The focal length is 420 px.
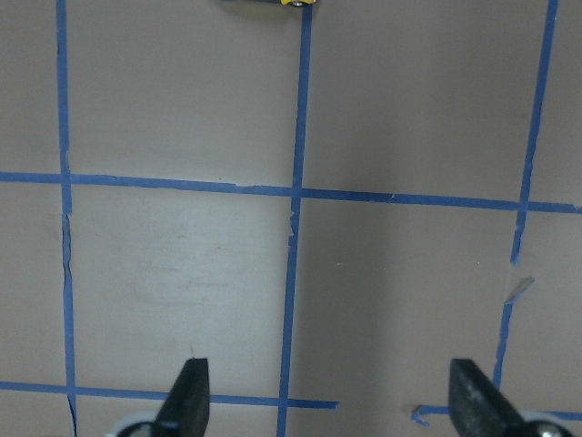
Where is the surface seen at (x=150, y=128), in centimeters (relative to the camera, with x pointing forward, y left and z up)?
(43.4, 14.9, 9.2)

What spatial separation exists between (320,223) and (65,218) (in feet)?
0.895

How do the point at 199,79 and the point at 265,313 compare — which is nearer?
the point at 199,79

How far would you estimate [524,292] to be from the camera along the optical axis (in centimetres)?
46.1

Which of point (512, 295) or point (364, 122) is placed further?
point (512, 295)

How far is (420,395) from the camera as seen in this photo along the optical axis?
0.480 metres

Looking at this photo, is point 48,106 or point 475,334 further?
point 475,334

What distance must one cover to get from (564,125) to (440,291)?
0.705 feet

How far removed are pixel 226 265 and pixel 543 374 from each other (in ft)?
1.242

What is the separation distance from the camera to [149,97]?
1.409ft

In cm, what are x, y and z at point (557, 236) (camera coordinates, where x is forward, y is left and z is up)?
(45.2, -28.3, -2.0)

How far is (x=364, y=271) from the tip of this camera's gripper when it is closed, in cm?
30.4

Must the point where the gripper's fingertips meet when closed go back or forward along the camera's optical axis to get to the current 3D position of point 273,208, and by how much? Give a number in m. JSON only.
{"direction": "forward", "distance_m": 0.286}

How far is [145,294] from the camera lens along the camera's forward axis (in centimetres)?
46.1

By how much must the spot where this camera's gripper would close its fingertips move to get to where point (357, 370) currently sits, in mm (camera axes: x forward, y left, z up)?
(314, -59, -113)

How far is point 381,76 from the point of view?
1.398ft

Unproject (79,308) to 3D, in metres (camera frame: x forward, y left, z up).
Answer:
(0.464, 0.238, -0.100)

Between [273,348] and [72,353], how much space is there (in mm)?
226

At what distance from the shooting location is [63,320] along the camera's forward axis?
1.528 feet

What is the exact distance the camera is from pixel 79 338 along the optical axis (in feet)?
1.539

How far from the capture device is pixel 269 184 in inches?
17.44

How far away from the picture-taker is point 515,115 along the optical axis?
1.417 ft

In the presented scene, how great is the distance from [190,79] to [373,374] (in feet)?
1.231

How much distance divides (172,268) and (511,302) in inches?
14.71

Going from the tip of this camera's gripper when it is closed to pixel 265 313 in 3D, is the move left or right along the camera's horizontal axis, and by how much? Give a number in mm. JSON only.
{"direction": "left", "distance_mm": 45}
